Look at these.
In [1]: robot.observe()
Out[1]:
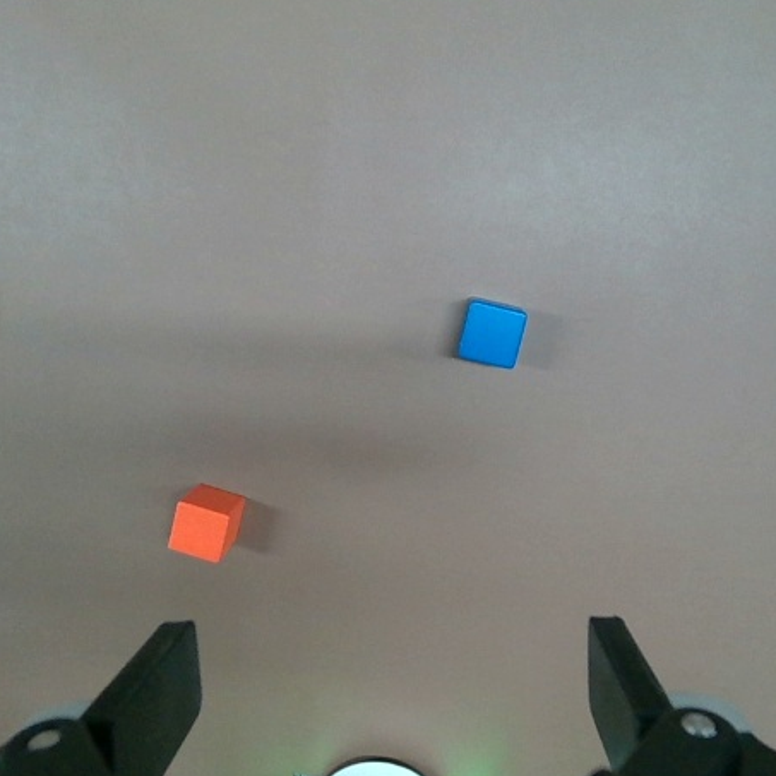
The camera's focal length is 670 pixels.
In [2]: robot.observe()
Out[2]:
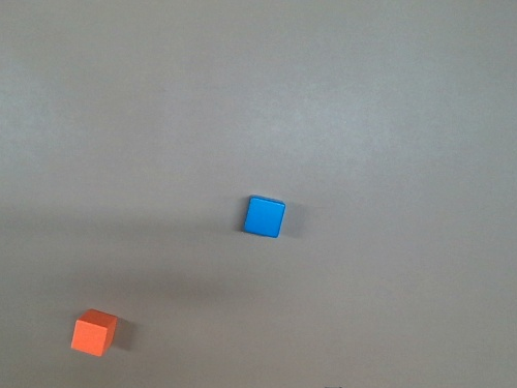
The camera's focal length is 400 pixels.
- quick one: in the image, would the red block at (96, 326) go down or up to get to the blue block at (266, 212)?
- Up
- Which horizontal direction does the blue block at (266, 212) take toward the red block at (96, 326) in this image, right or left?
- Left
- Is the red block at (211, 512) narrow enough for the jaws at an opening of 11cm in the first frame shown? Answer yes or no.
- Yes
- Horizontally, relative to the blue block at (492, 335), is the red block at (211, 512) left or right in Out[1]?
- Left
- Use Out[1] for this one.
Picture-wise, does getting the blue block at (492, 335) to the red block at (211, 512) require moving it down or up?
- Down
